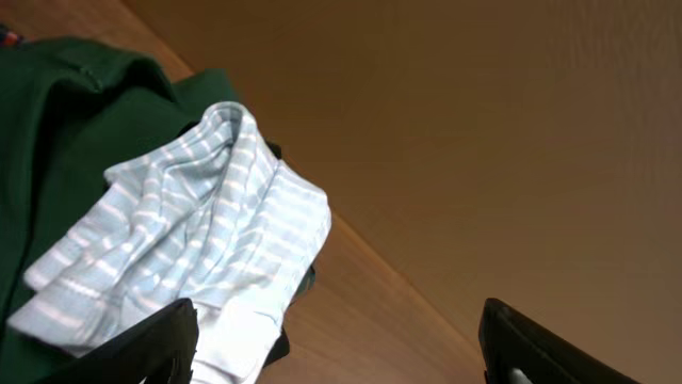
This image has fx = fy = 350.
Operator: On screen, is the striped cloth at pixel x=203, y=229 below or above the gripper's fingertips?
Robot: The striped cloth at pixel x=203, y=229 appears above the gripper's fingertips in the photo.
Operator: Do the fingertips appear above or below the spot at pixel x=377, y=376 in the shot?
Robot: The fingertips appear above the spot at pixel x=377, y=376 in the shot.
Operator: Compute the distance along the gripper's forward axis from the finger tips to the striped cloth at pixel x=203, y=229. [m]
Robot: Around 0.079 m forward.
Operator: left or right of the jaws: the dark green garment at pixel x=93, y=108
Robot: Left!
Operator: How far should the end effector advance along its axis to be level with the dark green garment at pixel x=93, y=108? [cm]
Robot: Around 9.7 cm forward.
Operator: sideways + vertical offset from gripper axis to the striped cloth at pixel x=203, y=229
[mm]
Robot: Shift 70 mm left and 22 mm down.
